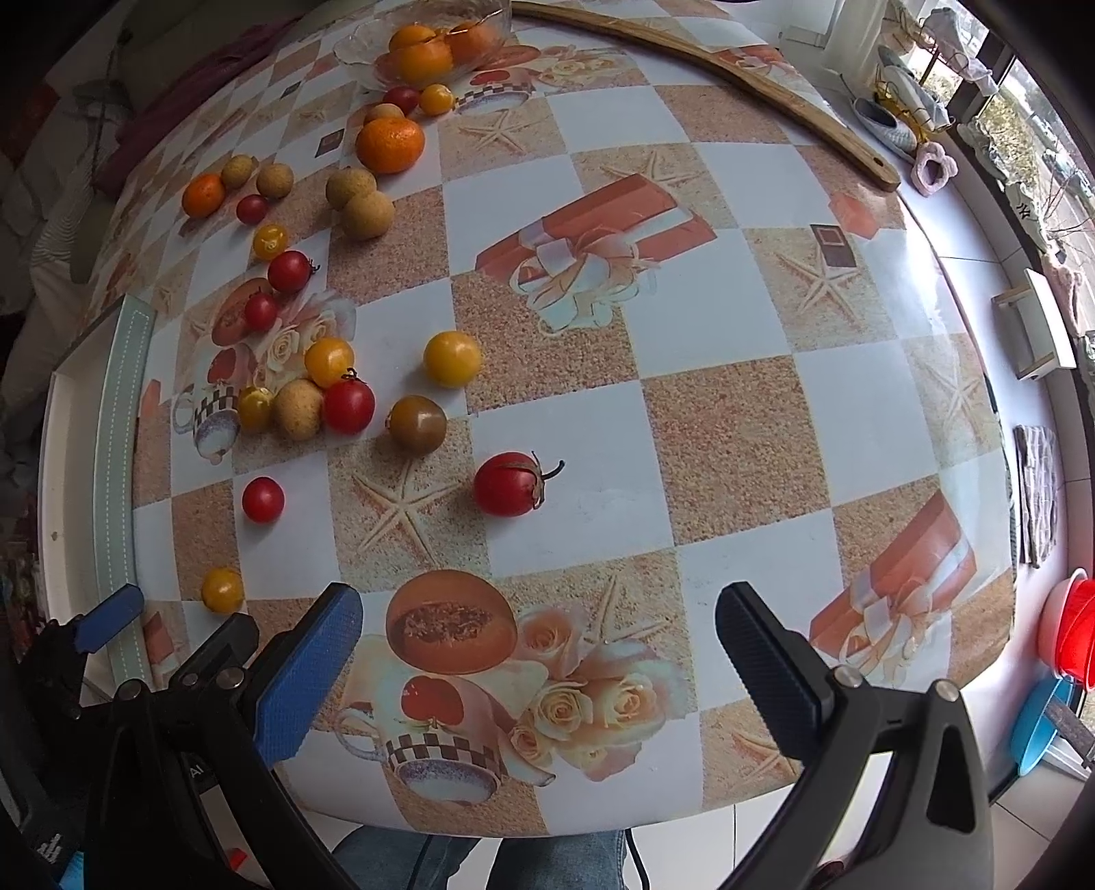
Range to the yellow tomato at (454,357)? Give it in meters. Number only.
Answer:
0.145
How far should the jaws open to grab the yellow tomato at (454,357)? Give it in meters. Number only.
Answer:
0.022
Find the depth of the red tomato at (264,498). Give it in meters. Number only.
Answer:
0.151
